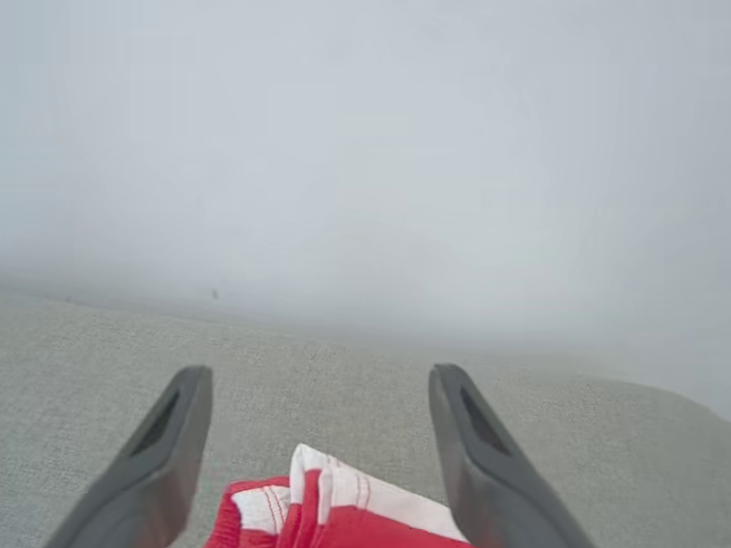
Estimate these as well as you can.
[INFO] point (646, 468) camera distance: 0.377 metres
[INFO] point (298, 378) camera range: 0.378 metres
[INFO] range point (25, 428) to point (646, 468): 0.406 metres
[INFO] further back: point (154, 112) or point (25, 428): point (154, 112)
[INFO] point (285, 175) z distance from camera: 0.481 metres
